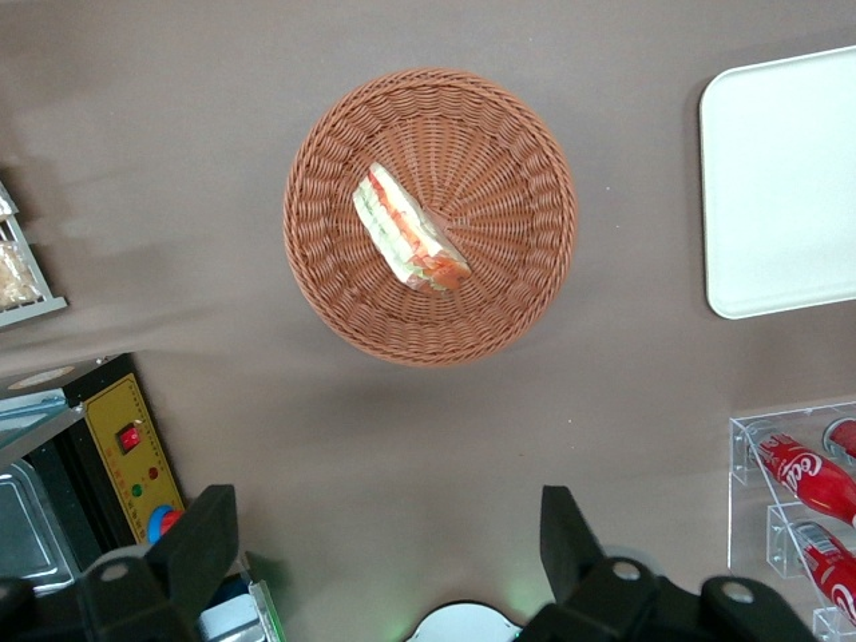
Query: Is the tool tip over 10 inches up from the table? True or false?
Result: true
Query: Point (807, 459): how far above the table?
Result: about 3.5 inches
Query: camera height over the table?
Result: about 23.0 inches
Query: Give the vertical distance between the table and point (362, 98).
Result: about 2.1 inches
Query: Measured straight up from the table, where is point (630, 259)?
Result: about 0.0 inches
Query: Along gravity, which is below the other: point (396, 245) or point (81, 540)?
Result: point (396, 245)
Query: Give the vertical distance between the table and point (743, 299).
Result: about 0.0 inches
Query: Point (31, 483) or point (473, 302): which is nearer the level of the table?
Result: point (473, 302)
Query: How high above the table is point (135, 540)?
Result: about 4.3 inches
